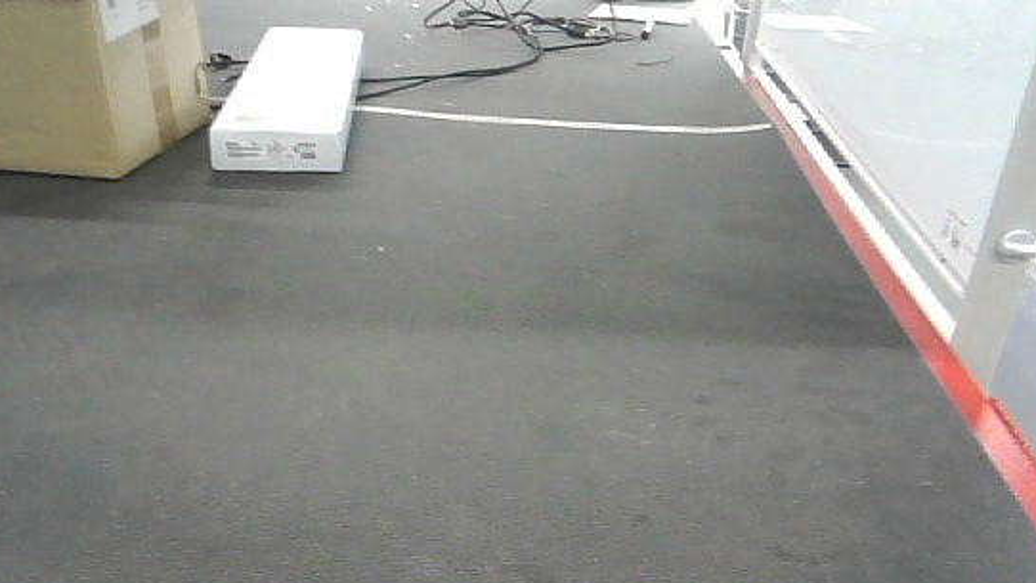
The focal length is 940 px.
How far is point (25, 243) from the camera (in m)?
0.84
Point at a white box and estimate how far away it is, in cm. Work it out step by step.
Pixel: (285, 119)
Endpoints: (229, 97), (352, 101)
Size in pixels = sqrt((352 - 229)^2 + (101 - 97)^2) = 123 px
Actual size ≈ 14.1 cm
Depth = focal length * actual size / size in pixels = 940 * 14.1 / 123 = 107.8 cm
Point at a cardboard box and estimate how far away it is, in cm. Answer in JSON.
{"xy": [67, 86], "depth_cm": 94.5}
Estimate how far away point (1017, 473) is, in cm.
59.3
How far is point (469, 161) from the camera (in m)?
1.10
